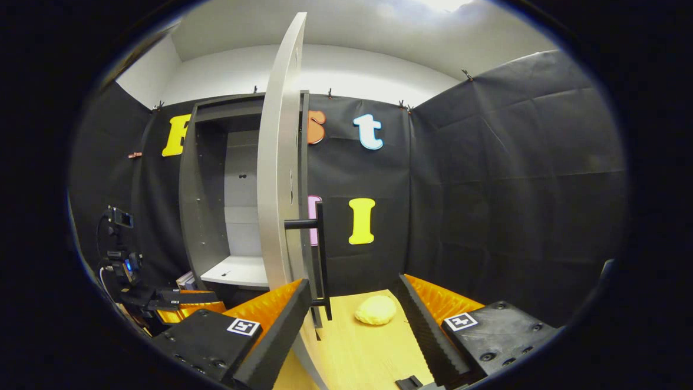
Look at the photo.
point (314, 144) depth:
98 centimetres
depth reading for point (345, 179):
102 centimetres
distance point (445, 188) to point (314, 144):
74 centimetres
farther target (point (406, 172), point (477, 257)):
Point (406, 172)
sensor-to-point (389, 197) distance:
108 centimetres
